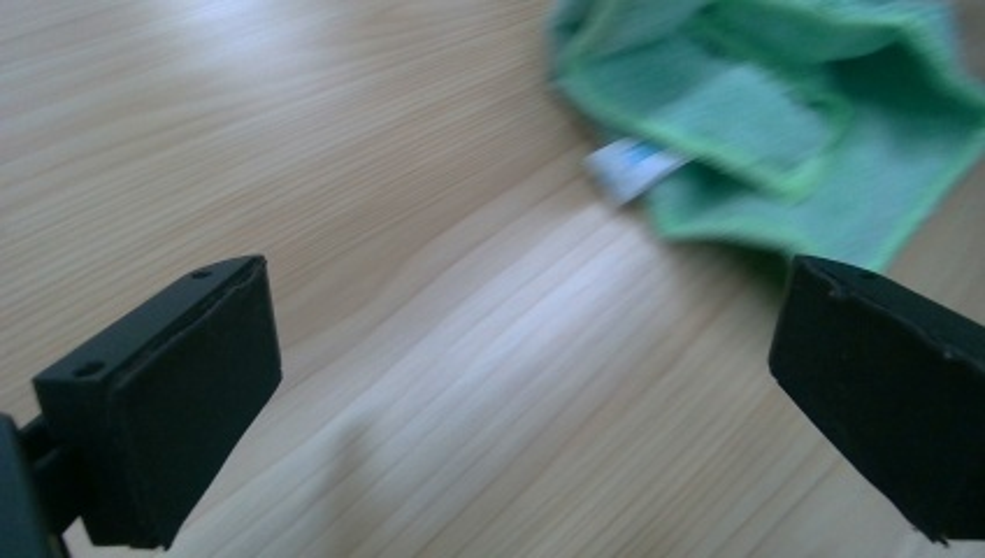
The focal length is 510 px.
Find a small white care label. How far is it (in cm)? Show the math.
Position in the image: (630, 163)
Edges: (599, 185), (657, 146)
Size in pixels = sqrt((657 - 599)**2 + (185 - 146)**2) = 70 px
Physical size ~ 2.4 cm
Distance from the camera = focal length * physical size / size in pixels = 510 * 2.4 / 70 = 17.5 cm
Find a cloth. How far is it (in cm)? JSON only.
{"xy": [811, 98], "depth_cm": 18.9}
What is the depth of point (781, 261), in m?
0.164
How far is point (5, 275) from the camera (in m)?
0.144
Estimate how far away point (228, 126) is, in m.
0.177
